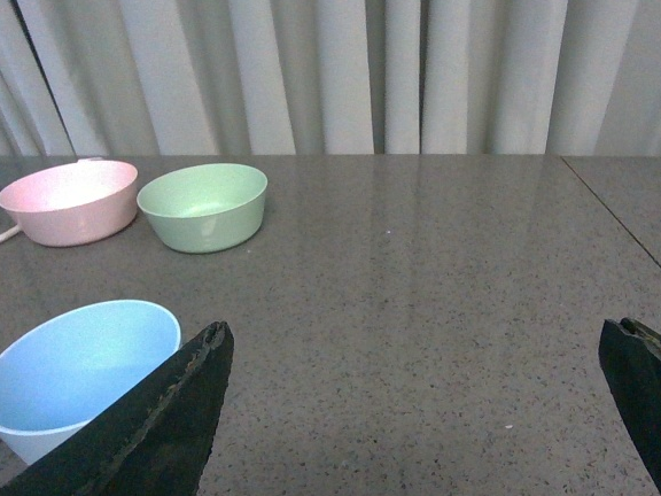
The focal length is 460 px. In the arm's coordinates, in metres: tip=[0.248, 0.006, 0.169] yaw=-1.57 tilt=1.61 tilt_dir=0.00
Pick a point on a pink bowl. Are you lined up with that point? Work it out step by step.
Pink bowl: pixel (92, 202)
Spot straight below the gripper: below the image
Gap right in the image ≈ -0.259 m
Gap up in the image ≈ 0.296 m
Image right, in the arm's axes = (cos(yaw), sin(yaw)) = (cos(-1.57), sin(-1.57)) = (0.001, -1.000)
Image up, in the arm's axes = (-sin(yaw), cos(yaw)) = (1.000, 0.001)
Move = gap right × image right + gap up × image up = -0.259 × (0.001, -1.000) + 0.296 × (1.000, 0.001) = (0.296, 0.259) m
Target = tip + move = (0.248, 0.006) + (0.296, 0.259) = (0.544, 0.265) m
Distance to move = √(0.296² + 0.259²) = 0.393 m
Lined up (within 0.02 m)? 0.393 ≥ 0.02, so no
